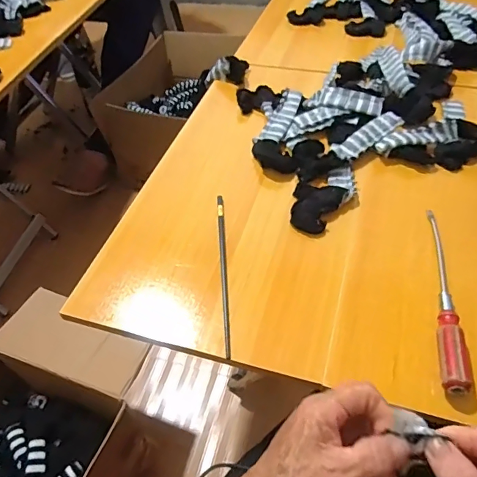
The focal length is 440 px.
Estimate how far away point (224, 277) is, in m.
0.523
